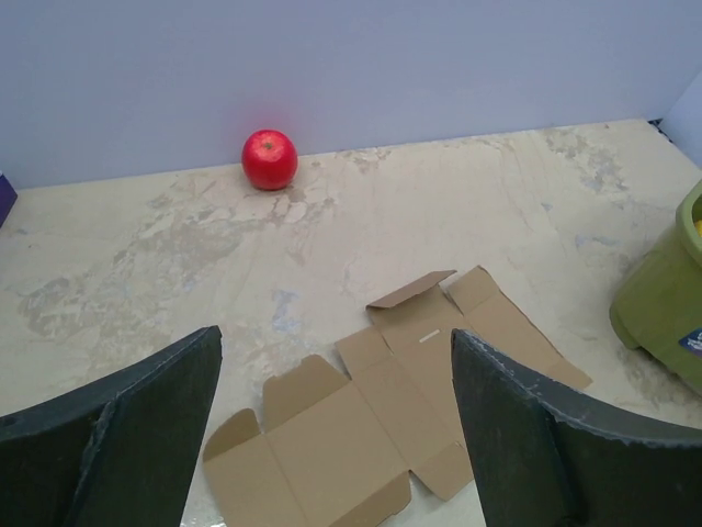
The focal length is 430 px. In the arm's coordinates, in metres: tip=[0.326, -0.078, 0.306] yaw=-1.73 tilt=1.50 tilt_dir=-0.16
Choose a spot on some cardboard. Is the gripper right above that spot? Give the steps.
Cardboard: pixel (337, 452)
Where the gripper would land: (321, 497)
Error right in the image ≈ 0.013 m
Error up in the image ≈ 0.039 m
Image right, in the arm's axes = (cos(yaw), sin(yaw)) = (cos(-1.73), sin(-1.73)) = (-0.159, -0.987)
Image up, in the arm's axes = (-sin(yaw), cos(yaw)) = (0.987, -0.159)
Move = error right × image right + error up × image up = 0.013 × (-0.159, -0.987) + 0.039 × (0.987, -0.159) = (0.036, -0.019) m
Target = tip + move = (0.326, -0.078) + (0.036, -0.019) = (0.362, -0.097) m
Distance to move = √(0.036² + (-0.019)²) = 0.041 m
Lined up (within 0.02 m)? 0.041 ≥ 0.02, so no
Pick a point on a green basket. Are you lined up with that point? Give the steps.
Green basket: pixel (656, 306)
Where the gripper would land: (321, 497)
Error right in the image ≈ 0.345 m
Error up in the image ≈ 0.169 m
Image right, in the arm's axes = (cos(yaw), sin(yaw)) = (cos(-1.73), sin(-1.73)) = (-0.159, -0.987)
Image up, in the arm's axes = (-sin(yaw), cos(yaw)) = (0.987, -0.159)
Move = error right × image right + error up × image up = 0.345 × (-0.159, -0.987) + 0.169 × (0.987, -0.159) = (0.112, -0.367) m
Target = tip + move = (0.326, -0.078) + (0.112, -0.367) = (0.438, -0.445) m
Distance to move = √(0.112² + (-0.367)²) = 0.384 m
Lined up (within 0.02 m)? 0.384 ≥ 0.02, so no
